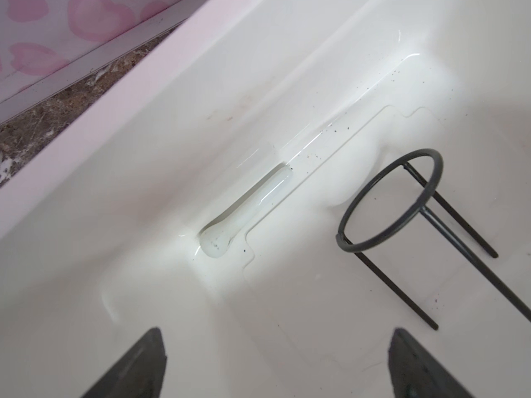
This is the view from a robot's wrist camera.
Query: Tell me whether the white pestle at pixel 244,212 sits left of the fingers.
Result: yes
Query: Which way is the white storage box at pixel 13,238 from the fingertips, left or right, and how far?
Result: For the white storage box at pixel 13,238: 8.6 cm to the left.
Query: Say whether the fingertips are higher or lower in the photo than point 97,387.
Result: In the photo, the fingertips appear higher than point 97,387.
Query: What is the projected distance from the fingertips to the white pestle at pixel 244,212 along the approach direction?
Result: 14.8 cm along the approach axis.
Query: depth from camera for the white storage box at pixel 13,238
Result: 9.4 cm.
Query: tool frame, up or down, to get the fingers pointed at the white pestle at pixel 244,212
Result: To aim directly at the white pestle at pixel 244,212, the end effector must shift, in its own frame, down.
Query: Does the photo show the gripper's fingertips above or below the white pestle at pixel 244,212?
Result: In the photo, the gripper's fingertips are below the white pestle at pixel 244,212.
